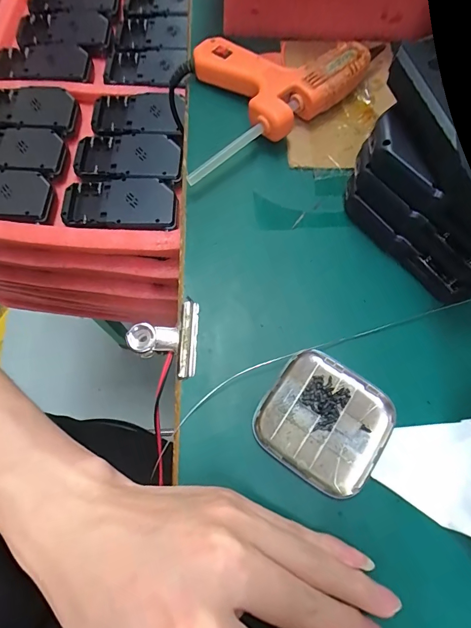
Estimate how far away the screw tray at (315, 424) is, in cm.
22.1
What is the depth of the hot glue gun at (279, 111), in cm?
29.7
